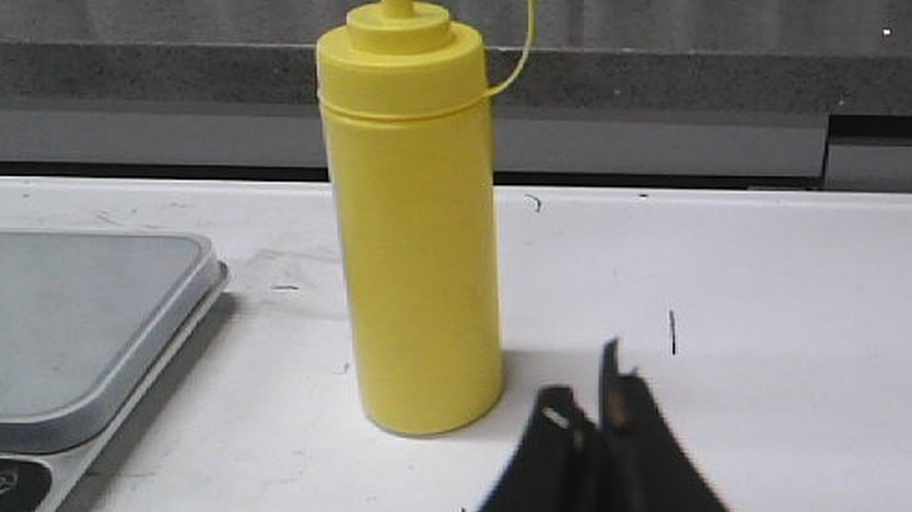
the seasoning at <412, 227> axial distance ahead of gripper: 221 mm.
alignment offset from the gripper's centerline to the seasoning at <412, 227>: Left by 67 mm, then down by 59 mm.
